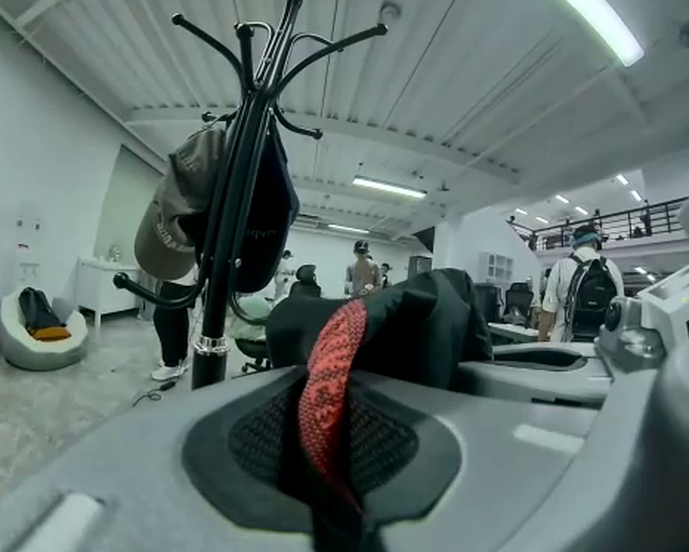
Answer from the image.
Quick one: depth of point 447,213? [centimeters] 457.2
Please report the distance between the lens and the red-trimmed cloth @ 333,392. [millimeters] 87
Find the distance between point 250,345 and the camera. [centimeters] 178.8
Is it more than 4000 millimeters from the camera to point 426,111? no
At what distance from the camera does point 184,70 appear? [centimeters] 135.6
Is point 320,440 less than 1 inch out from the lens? no
